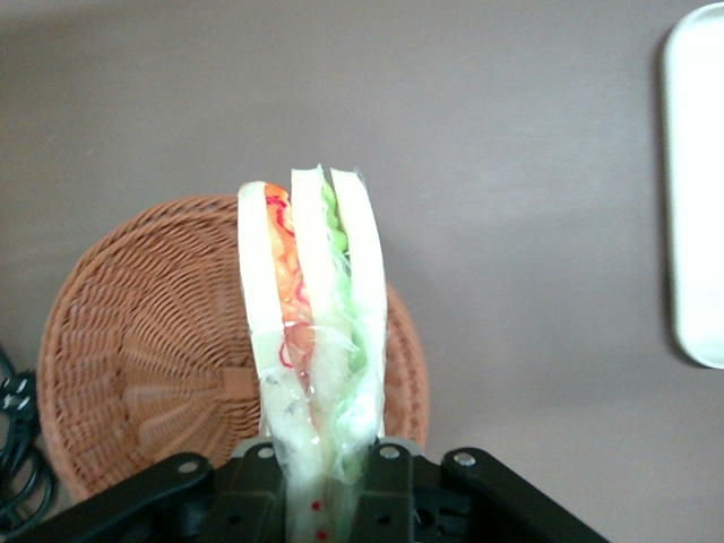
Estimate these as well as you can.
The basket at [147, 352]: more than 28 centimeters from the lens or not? yes
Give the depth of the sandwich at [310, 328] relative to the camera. 13.0 centimeters
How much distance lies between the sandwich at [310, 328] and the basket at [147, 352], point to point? 28.8 centimeters
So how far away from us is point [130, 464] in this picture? 36.2 centimeters
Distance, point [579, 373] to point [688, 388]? 8.3 centimeters
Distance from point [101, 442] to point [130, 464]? 3.0 centimeters
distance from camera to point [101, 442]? 35.2 centimeters
